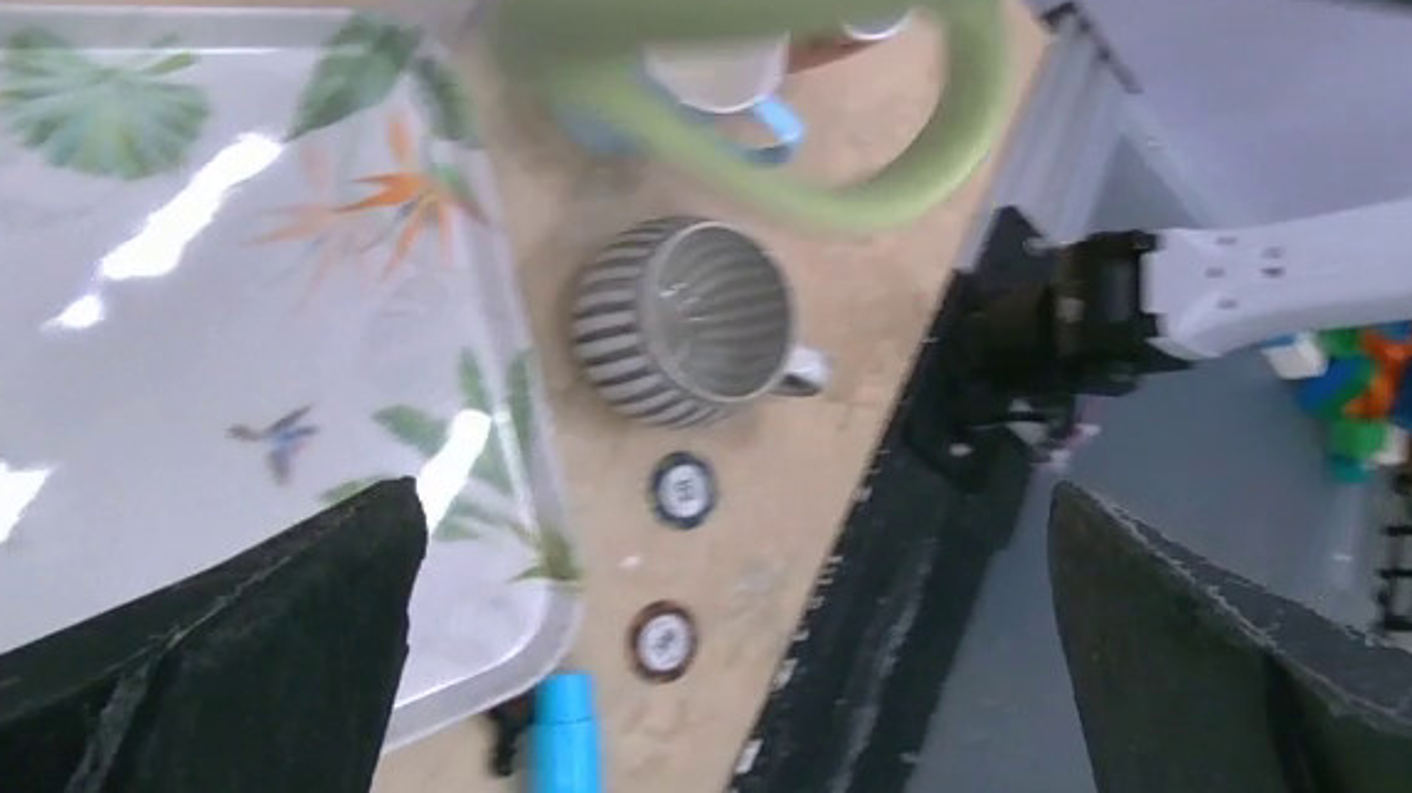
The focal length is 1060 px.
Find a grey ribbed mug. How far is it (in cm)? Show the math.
Position in the image: (683, 306)
Opposite edges: (575, 349), (789, 292)
Span in pixels = sqrt((789 - 575)^2 + (349 - 292)^2) = 221 px
Actual span ≈ 10.7 cm
Depth = focal length * actual span / span in pixels = 1060 * 10.7 / 221 = 51.3 cm
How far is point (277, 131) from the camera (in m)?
0.444
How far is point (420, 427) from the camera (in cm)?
46.3
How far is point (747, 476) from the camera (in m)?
0.575
